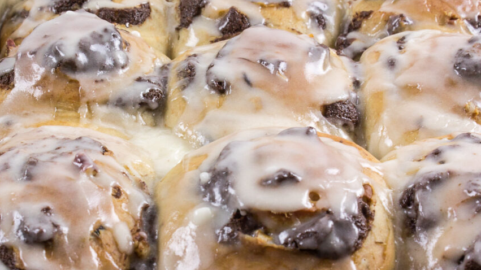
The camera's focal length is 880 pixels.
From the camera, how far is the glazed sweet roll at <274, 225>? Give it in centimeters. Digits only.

29.4

